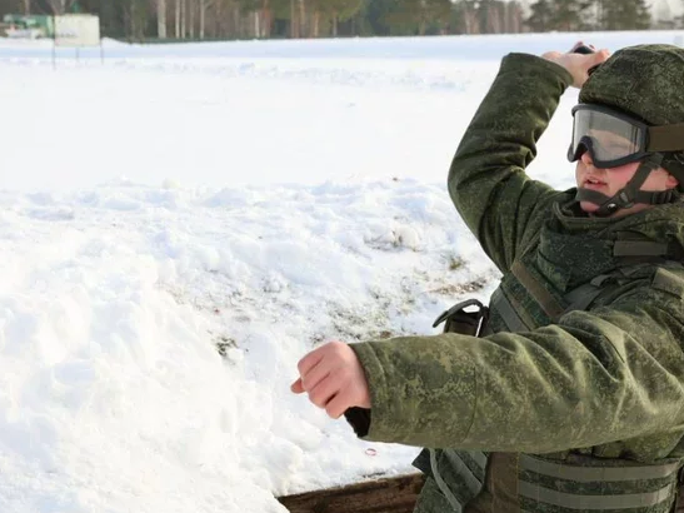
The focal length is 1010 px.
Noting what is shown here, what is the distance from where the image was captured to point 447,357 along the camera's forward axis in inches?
69.1

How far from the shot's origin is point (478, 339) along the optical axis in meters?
1.80

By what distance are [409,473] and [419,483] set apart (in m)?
0.11

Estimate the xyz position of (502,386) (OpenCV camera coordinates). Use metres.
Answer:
(0.28, 0.23, 1.76)

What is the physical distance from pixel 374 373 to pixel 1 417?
7.03ft

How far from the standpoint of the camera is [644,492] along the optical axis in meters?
2.41

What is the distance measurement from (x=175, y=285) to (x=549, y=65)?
2511 mm

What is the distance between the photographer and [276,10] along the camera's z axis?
67717 millimetres

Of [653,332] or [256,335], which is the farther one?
[256,335]

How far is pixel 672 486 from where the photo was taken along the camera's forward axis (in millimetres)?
2556

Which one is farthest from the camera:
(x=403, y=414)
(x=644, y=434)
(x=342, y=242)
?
(x=342, y=242)

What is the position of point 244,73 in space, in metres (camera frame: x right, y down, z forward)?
(-2.47, -4.63, 25.54)

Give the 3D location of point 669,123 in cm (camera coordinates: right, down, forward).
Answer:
(75, -30, 229)

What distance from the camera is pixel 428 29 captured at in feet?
242

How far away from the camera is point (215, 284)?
5.08 metres

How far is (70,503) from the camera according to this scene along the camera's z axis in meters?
3.13

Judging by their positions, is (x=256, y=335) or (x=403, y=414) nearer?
(x=403, y=414)

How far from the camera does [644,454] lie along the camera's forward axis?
2.36 meters

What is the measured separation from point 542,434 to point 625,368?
0.20 meters

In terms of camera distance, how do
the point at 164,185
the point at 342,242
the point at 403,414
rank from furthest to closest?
1. the point at 164,185
2. the point at 342,242
3. the point at 403,414

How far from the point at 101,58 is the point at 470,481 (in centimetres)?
3298

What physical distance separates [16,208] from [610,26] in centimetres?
4947

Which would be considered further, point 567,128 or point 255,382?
point 567,128
